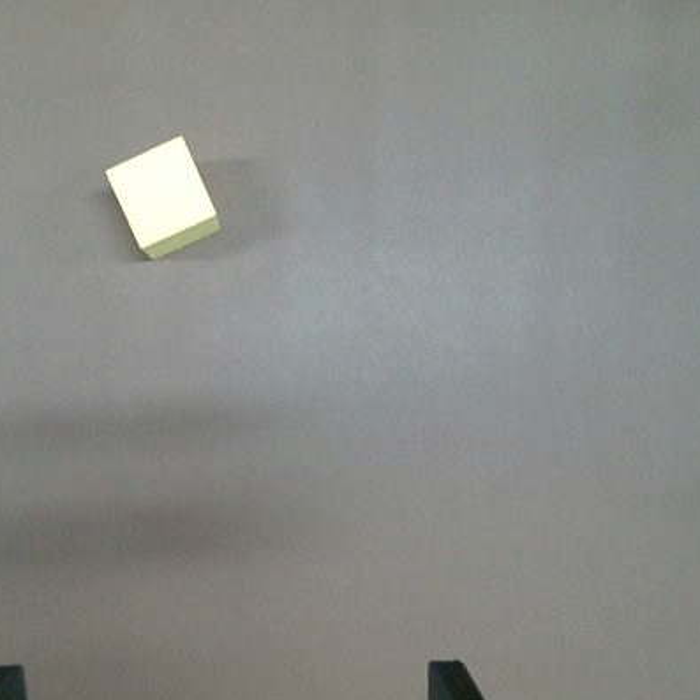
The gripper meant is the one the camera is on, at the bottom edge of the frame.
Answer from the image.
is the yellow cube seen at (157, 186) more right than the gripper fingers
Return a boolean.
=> False
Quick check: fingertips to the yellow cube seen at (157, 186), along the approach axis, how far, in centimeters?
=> That'd be 34.7 cm.
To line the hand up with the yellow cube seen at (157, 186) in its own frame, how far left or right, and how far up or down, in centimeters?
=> The gripper should go 6.9 cm to the left and 19.2 cm up.
